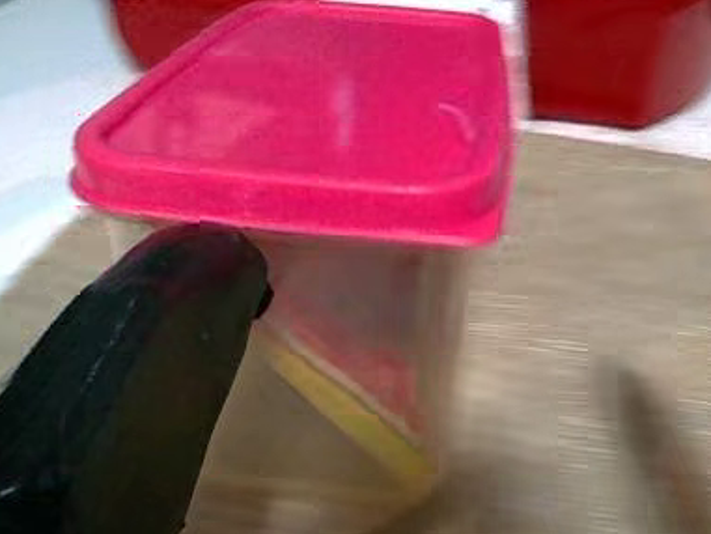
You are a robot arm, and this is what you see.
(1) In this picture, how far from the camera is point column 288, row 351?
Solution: Point column 288, row 351 sits about 5.2 inches away.
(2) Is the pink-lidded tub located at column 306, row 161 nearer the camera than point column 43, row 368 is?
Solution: no
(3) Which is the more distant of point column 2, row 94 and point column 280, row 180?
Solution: Farther: point column 2, row 94
